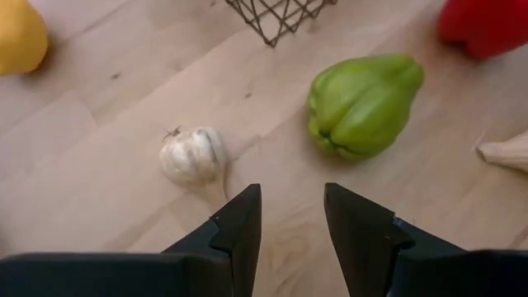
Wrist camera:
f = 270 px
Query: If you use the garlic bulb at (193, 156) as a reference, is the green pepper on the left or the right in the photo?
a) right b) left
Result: a
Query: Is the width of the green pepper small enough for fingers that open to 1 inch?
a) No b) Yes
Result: a
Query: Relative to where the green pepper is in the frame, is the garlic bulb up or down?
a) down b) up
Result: a
